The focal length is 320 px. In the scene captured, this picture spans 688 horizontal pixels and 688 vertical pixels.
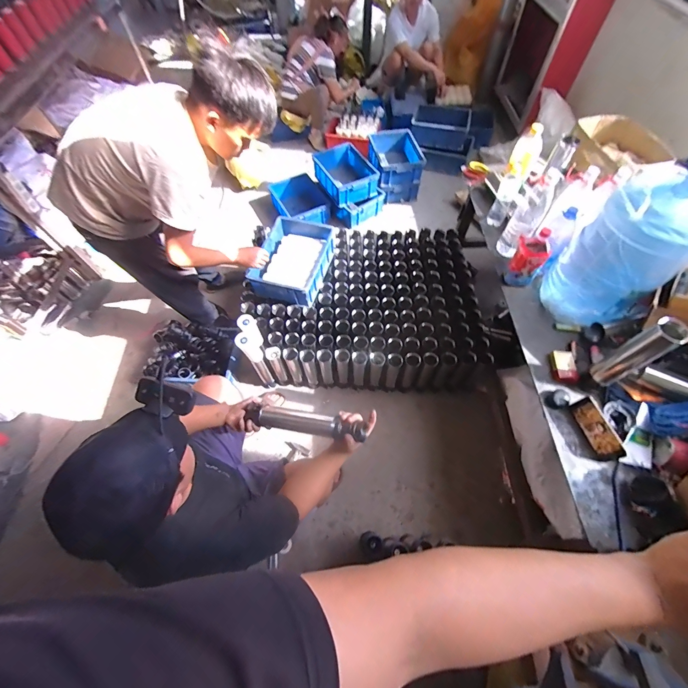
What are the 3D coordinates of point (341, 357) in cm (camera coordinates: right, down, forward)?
(-0.9, 6.0, 143.8)

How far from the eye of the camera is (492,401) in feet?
4.96

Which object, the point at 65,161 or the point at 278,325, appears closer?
the point at 65,161

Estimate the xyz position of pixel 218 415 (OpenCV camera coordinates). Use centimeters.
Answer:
(-40.0, 22.9, 103.2)

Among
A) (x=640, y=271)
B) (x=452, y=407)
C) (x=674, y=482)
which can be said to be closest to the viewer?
(x=674, y=482)

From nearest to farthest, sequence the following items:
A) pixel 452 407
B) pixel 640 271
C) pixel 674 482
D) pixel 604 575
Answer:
pixel 604 575 → pixel 674 482 → pixel 640 271 → pixel 452 407

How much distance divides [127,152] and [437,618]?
3.952ft

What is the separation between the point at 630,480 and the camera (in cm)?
84.4

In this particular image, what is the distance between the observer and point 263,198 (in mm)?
2500

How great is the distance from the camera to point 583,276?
1001 mm

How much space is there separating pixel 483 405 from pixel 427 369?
1.103 feet

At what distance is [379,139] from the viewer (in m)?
2.41

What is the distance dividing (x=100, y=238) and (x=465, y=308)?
4.953 ft

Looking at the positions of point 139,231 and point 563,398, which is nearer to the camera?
point 563,398

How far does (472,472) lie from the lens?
1430mm

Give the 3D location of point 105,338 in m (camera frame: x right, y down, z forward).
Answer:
(-1.366, -0.030, 1.847)

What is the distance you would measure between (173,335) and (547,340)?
161.7cm

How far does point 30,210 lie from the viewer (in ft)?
4.99

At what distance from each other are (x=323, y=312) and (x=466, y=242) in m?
1.01

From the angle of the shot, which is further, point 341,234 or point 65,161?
point 341,234

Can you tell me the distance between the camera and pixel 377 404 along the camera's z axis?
5.233 feet

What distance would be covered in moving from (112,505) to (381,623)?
1.582 feet

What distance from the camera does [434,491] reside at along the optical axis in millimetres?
1422
